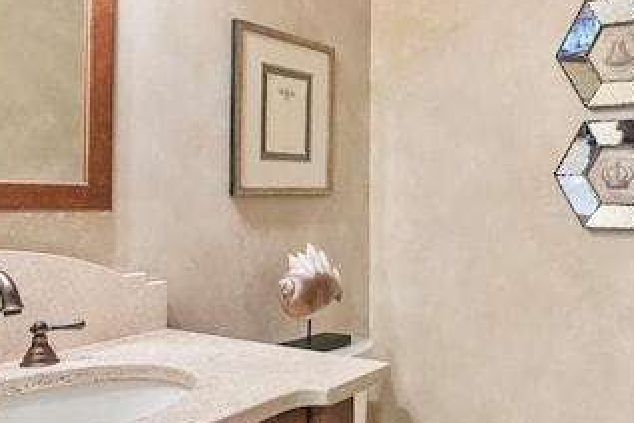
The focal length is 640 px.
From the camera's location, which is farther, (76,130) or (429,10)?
(429,10)

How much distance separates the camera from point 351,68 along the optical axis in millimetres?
2104

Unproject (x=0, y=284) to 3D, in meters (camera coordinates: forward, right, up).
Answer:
(1.11, -0.48, -0.11)

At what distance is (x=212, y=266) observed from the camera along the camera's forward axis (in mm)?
1664

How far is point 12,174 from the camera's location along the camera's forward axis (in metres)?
1.30

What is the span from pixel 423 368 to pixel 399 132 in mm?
776

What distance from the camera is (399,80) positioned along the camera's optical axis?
2118 millimetres

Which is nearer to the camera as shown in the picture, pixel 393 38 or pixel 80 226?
pixel 80 226

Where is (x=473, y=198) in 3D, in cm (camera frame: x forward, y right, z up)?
(196, 49, 4)

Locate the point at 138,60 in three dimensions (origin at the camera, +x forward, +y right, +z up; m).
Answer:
(1.49, -0.38, 0.33)

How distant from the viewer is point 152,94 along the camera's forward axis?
5.00 ft

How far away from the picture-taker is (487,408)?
6.41ft

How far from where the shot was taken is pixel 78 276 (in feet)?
4.37

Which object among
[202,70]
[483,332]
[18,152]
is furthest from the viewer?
[483,332]

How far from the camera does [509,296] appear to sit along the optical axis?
1897mm

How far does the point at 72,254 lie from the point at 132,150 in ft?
0.84

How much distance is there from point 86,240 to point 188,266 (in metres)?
0.27

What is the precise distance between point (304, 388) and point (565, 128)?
1185 mm

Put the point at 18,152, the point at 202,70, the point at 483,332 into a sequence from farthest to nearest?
the point at 483,332, the point at 202,70, the point at 18,152

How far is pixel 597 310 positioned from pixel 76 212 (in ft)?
4.40

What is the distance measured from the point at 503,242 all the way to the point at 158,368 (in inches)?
43.7

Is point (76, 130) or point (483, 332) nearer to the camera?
point (76, 130)

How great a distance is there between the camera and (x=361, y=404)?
186 centimetres
